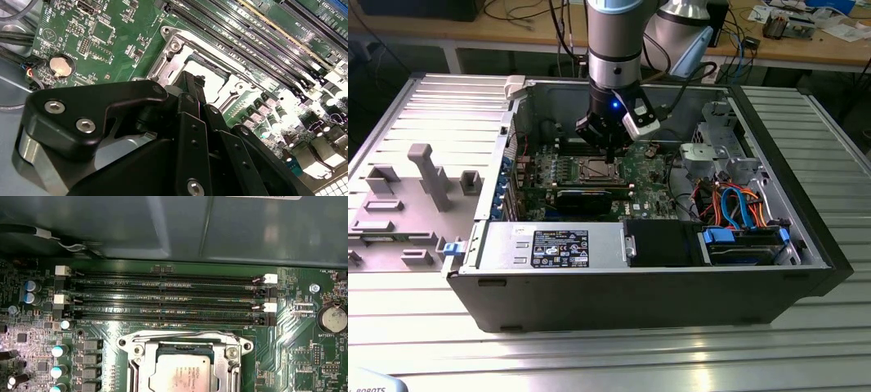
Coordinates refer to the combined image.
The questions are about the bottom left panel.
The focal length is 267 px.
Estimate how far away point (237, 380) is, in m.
0.196
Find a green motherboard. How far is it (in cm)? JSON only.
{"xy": [308, 369], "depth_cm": 20.5}
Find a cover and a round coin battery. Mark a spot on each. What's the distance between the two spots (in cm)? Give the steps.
Cover: at (186, 343), depth: about 19.6 cm
Round coin battery: at (334, 319), depth: about 20.2 cm
Difference across the image: about 11.4 cm
Depth difference = 20.2 - 19.6 = 0.6 cm
Distance = sqrt(difference across the image^2 + depth difference^2) = sqrt(11.4^2 + 0.6^2) = 11.4 cm
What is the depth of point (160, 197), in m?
0.109
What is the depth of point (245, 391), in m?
0.202
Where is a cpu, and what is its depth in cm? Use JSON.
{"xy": [184, 384], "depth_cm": 19.3}
